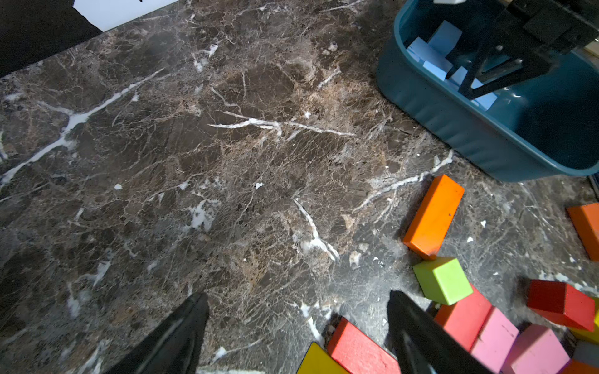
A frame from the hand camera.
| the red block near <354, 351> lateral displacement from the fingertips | 5.1cm to the right. |
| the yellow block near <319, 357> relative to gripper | 2.1cm to the right, 11.8cm down, 3.4cm forward. |
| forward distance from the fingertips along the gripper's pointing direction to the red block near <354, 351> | 3.5cm. |
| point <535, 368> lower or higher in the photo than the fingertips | Lower. |
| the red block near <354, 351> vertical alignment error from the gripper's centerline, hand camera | 11.3cm down. |
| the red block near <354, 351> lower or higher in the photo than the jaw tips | Lower. |
